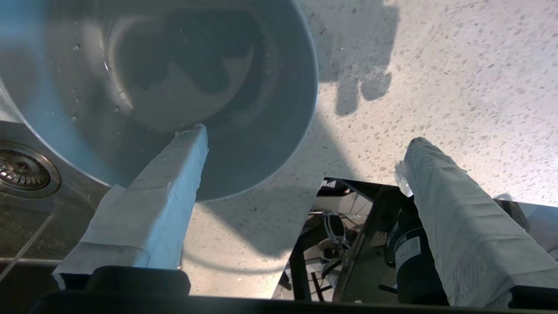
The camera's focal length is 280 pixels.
Between the surface at (446,132) and the surface at (362,74), the nearer to the camera turns out to be the surface at (362,74).
Between the surface at (285,170) and the surface at (229,139), the lens is nearest to the surface at (229,139).
The distance from the camera to the surface at (209,242) is 248 mm.
The camera is separated from the surface at (403,56) by 160 mm.
Taking depth into account, the surface at (158,110) and the surface at (446,132) are 191 mm apart.
Measured point to point, the surface at (209,242) and the surface at (362,74) are 187 mm apart.
